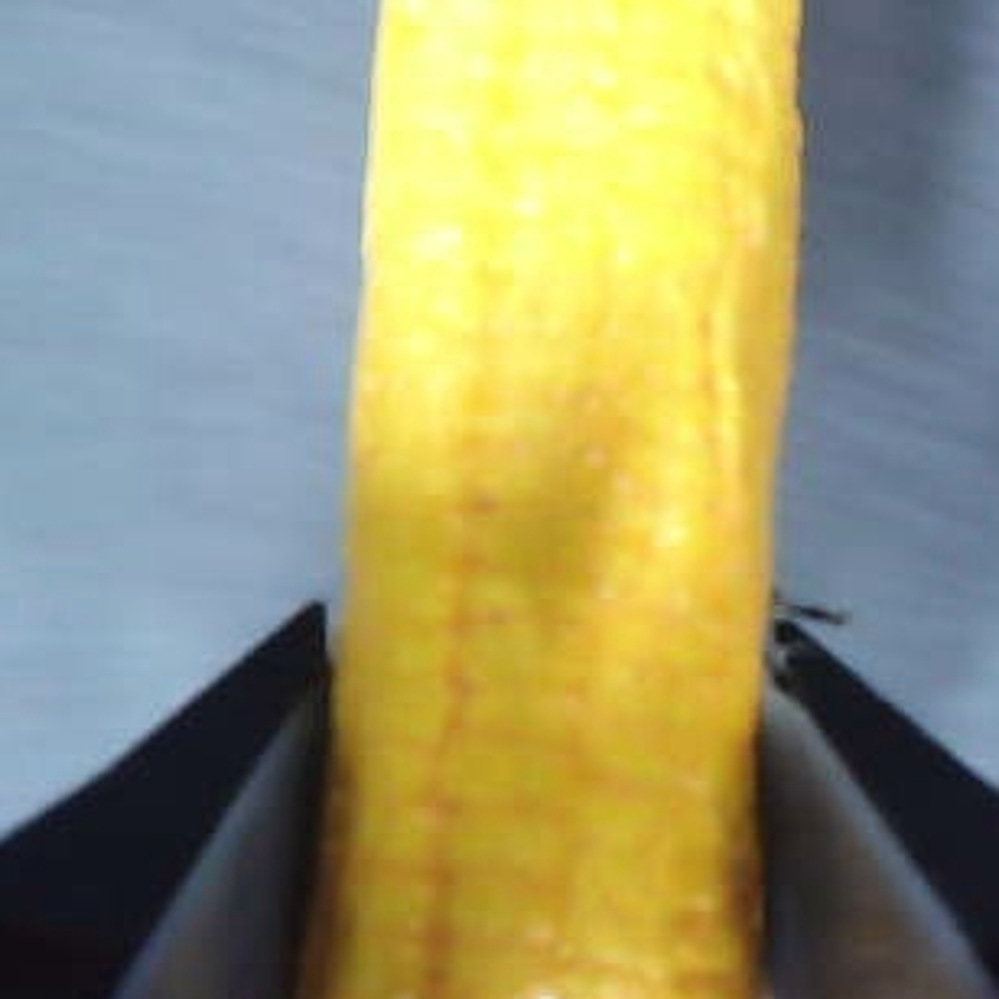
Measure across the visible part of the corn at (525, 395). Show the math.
True span: about 3.1 cm
Edge pixels: (357, 379), (781, 420)
Apparent span = sqrt((781 - 357)^2 + (420 - 379)^2) = 426 px
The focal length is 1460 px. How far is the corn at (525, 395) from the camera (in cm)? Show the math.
Distance = focal length * true span / apparent span = 1460 * 3.1 / 426 = 10.6 cm
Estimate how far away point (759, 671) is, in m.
0.109
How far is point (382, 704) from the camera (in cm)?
10.1
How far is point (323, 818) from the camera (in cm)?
10.8
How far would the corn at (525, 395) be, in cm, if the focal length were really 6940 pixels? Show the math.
Distance = focal length * true span / apparent span = 6940 * 3.1 / 426 = 50.5 cm
